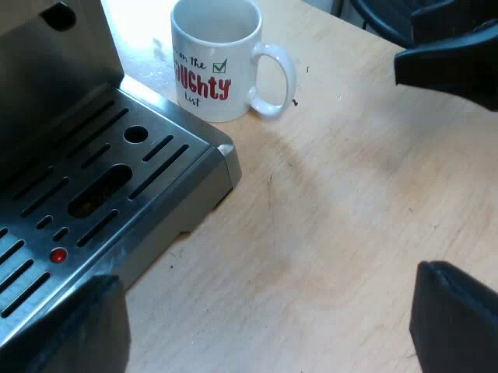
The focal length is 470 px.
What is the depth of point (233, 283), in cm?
37.2
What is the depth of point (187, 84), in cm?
43.9
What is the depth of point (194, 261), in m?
0.38
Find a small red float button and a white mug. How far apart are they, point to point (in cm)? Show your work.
Small red float button: pixel (57, 254), depth ≈ 31.3 cm
White mug: pixel (218, 59), depth ≈ 40.2 cm
Difference in the image plane ≈ 18.4 cm
Depth difference = 40.2 − 31.3 = 8.9 cm
Total distance = √(difference in the image plane² + depth difference²) = √(18.4² + 8.9²) = 20.4 cm
